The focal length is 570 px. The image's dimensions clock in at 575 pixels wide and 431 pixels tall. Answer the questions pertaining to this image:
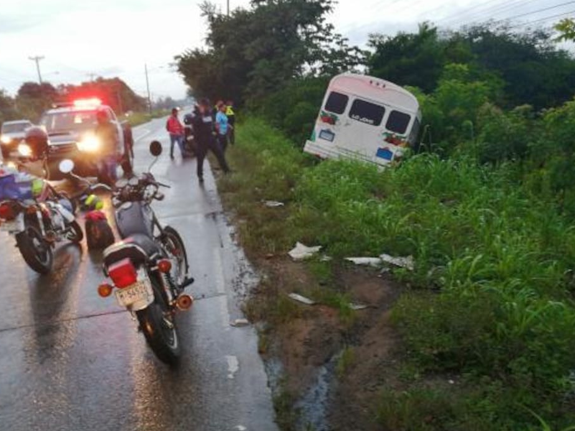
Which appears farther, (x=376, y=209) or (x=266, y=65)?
(x=266, y=65)

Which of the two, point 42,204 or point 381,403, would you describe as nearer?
point 381,403

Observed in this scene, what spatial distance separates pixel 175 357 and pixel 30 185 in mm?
3696

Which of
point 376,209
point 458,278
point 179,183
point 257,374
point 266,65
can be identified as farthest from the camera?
point 266,65

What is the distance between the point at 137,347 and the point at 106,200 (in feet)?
23.5

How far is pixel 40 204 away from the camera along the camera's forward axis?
22.8 feet

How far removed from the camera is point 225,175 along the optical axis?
13222 mm

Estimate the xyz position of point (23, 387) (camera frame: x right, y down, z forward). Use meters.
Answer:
(-1.97, 1.29, 4.15)

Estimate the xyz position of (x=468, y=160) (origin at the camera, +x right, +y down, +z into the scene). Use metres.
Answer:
(3.45, -1.04, 11.12)

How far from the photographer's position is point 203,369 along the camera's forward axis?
4256 millimetres

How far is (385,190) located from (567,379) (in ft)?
19.7

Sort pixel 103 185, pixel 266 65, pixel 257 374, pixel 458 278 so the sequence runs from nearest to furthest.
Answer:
pixel 257 374 < pixel 458 278 < pixel 103 185 < pixel 266 65

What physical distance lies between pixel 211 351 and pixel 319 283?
1.53 metres

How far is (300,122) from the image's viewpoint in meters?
19.4

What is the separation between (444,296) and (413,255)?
1.59 m

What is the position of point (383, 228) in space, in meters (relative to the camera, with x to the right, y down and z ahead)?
(1.14, 0.16, 6.87)

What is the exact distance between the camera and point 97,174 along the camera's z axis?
41.4 feet

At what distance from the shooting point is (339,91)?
14447 millimetres

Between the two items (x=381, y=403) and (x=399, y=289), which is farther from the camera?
(x=399, y=289)

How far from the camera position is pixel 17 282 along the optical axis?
21.8ft

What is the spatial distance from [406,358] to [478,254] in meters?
2.02

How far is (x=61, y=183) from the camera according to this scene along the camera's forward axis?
1420cm

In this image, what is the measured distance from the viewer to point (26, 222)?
6.66 meters
